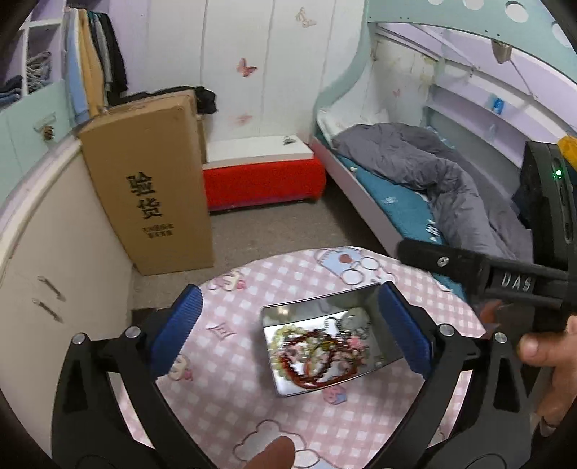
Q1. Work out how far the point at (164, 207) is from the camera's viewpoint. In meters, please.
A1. 0.800

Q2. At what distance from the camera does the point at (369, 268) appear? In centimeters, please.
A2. 32.8

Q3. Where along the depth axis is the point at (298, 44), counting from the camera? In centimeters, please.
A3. 105.4

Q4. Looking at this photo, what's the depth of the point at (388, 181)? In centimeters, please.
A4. 108.8

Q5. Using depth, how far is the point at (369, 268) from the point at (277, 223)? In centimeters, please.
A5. 109.4

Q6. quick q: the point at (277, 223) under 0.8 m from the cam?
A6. no

